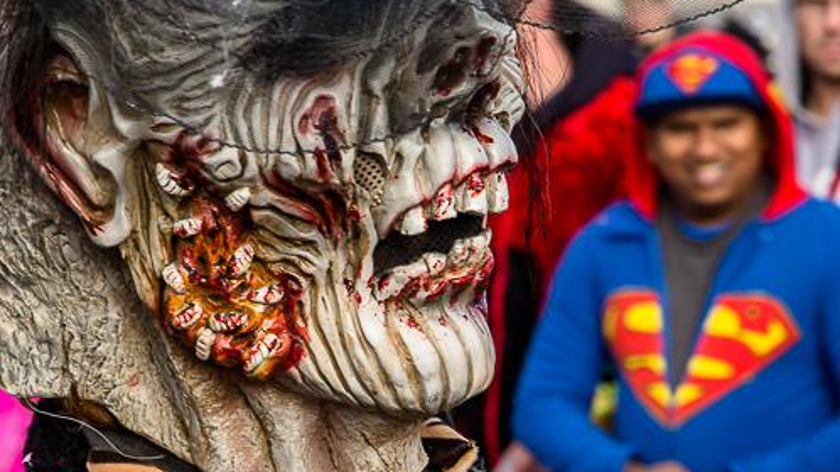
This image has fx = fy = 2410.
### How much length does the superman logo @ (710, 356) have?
23 centimeters

